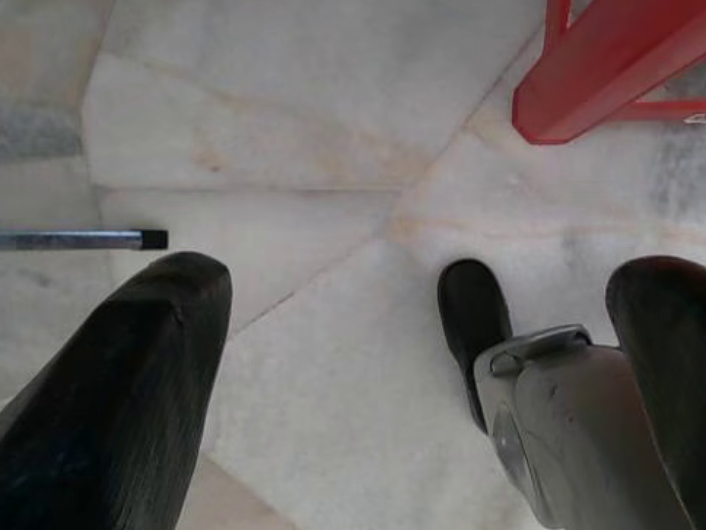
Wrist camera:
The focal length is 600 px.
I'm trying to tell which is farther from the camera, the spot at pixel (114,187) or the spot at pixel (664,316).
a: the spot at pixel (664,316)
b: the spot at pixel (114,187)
b
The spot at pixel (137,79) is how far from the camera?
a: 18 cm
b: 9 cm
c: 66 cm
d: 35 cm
c
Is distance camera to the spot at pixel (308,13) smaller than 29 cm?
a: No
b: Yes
a
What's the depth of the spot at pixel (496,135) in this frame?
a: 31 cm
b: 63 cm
b
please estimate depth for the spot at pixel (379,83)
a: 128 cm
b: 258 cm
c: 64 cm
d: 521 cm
c
